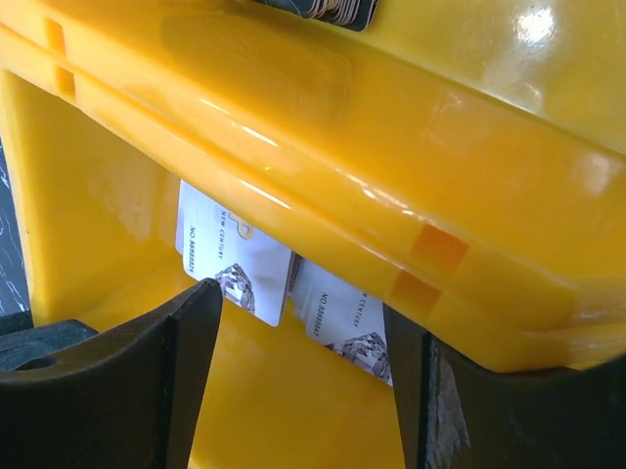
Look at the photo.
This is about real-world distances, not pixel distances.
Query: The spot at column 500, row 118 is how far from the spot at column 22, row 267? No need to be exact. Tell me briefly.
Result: Around 406 millimeters.
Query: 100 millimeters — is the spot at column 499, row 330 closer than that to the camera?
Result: Yes
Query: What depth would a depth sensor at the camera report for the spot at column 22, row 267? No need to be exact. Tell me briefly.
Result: It's 372 millimeters away.
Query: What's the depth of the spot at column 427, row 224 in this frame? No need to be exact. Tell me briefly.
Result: Its depth is about 67 millimeters.
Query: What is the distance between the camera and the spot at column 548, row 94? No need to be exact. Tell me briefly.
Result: I'd say 109 millimeters.
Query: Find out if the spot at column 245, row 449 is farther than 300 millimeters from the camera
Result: No
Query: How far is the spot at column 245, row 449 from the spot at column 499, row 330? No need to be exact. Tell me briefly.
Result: Roughly 123 millimeters in a straight line.
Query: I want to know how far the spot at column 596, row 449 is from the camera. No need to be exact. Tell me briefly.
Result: That's 41 millimeters.
